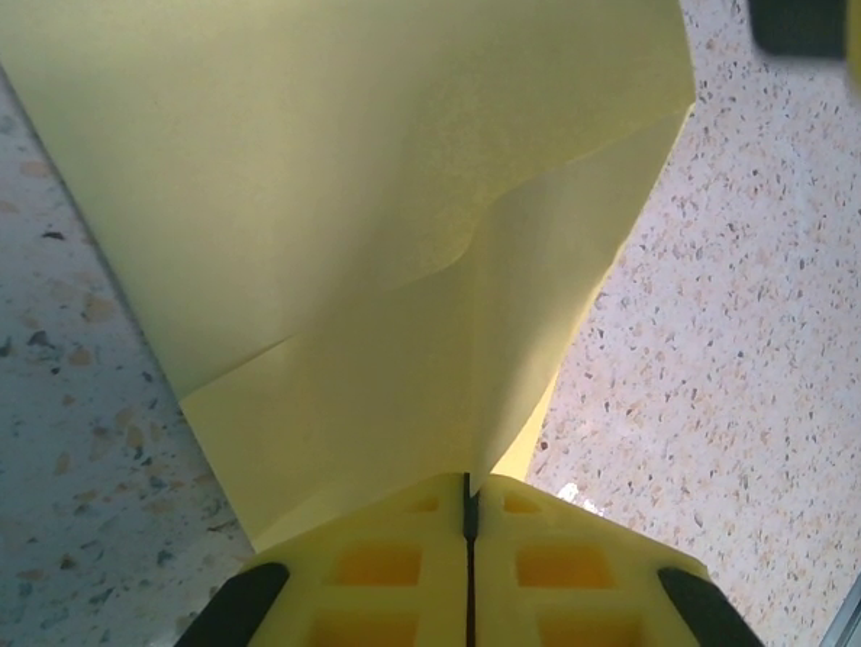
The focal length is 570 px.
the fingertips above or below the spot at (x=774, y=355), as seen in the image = below
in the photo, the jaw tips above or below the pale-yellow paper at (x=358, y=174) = below
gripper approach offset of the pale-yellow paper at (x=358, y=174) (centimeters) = 3.1
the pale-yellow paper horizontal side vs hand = left
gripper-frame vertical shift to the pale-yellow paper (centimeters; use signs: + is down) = -4.7
